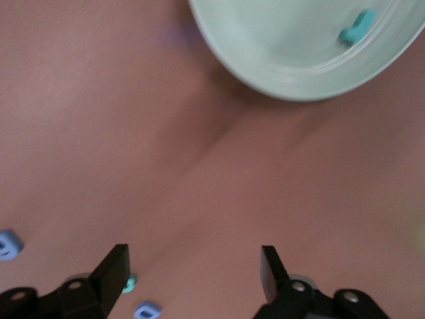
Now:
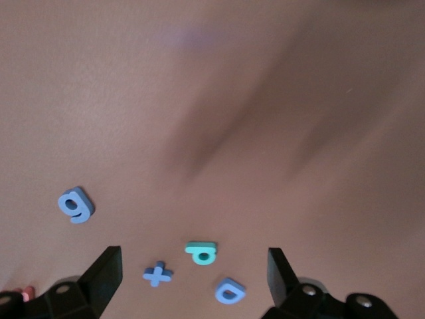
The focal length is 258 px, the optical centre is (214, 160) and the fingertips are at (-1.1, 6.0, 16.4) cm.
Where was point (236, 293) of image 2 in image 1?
[151, 313]
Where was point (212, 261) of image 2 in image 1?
[131, 290]
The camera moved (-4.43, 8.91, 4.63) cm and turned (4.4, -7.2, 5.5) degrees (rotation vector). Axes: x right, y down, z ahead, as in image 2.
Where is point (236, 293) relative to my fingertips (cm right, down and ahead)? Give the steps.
In image 1: (151, 313)
Lens distortion: small
Without the rotation = (151, 313) rotated by (-4.4, 7.2, -5.5) degrees = (198, 342)
Shift in y = 342 - 293 = 49 px
Pixels from centre = 342 - 160 = 182 px
Depth = (focal length * move down - pixels from centre * move ahead) / shift = (258 * 8.91 - 182 * 4.63) / 49 = (2298.78 - 842.66) / 49 = 1456.12 / 49 = 29.7 cm
Right of the camera = (x - centre x) * depth / focal length = (236 - 214) * 29.7 / 258 = 2.5 cm
Down from the camera = (y - centre y) * depth / focal length = (293 - 160) * 29.7 / 258 = 15.3 cm
Offset = (right, down, depth) - fingertips = (2.5, 15.3, 29.7) - (-1.1, 6.0, 16.4) = (3.6, 9.3, 13.3) cm
Between the fingers? no
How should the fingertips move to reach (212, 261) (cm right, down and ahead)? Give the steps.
In image 1: (131, 290)
Lens distortion: small
Without the rotation = (131, 290) rotated by (-4.4, 7.2, -5.5) degrees = (177, 318)
Shift in y = 318 - 261 = 57 px
Pixels from centre = 318 - 160 = 158 px
Depth = (focal length * move down - pixels from centre * move ahead) / shift = (258 * 8.91 - 158 * 4.63) / 57 = (2298.78 - 731.54) / 57 = 1567.24 / 57 = 27.5 cm
Right of the camera = (x - centre x) * depth / focal length = (212 - 214) * 27.5 / 258 = -0.2 cm
Down from the camera = (y - centre y) * depth / focal length = (261 - 160) * 27.5 / 258 = 10.8 cm
Offset = (right, down, depth) - fingertips = (-0.2, 10.8, 27.5) - (-1.1, 6.0, 16.4) = (0.9, 4.8, 11.1) cm
Between the fingers? no
